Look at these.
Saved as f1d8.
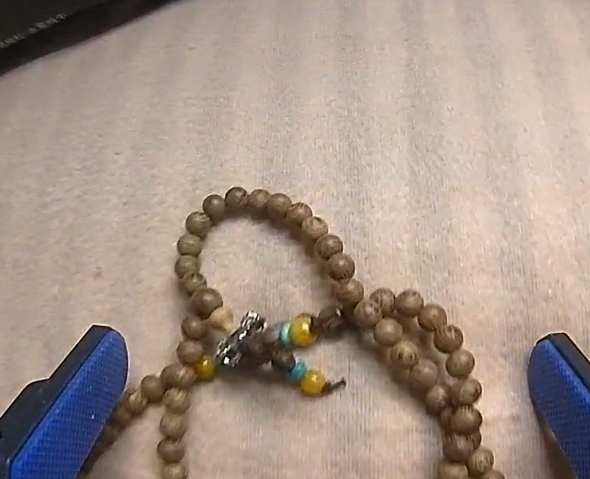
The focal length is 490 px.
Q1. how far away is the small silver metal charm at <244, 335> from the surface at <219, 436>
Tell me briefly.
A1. Somewhere around 0.028 m.

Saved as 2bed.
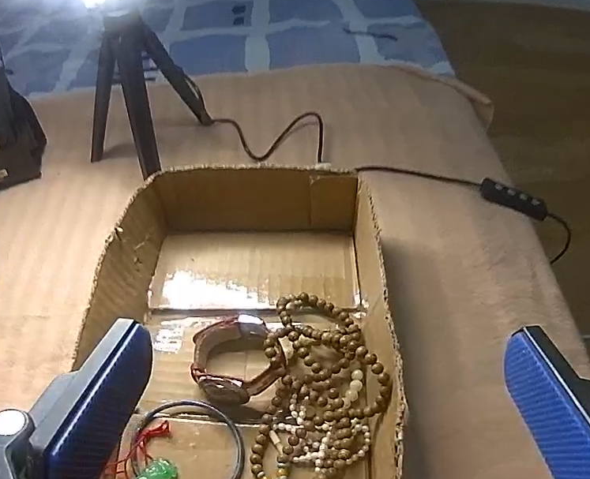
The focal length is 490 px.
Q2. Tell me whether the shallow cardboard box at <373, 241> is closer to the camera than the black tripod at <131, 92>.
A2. Yep

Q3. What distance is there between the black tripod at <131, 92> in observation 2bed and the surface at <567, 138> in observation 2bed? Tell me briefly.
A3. 0.985 m

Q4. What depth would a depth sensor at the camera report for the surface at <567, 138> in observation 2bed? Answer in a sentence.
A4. The camera is 0.984 m from the surface at <567, 138> in observation 2bed.

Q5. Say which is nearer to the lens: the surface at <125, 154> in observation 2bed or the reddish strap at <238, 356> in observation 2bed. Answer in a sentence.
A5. Pretty sure it's the reddish strap at <238, 356> in observation 2bed.

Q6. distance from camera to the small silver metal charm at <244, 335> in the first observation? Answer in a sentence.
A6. That's 0.122 m.

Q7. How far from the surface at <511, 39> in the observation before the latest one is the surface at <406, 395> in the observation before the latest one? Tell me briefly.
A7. Roughly 0.122 m.

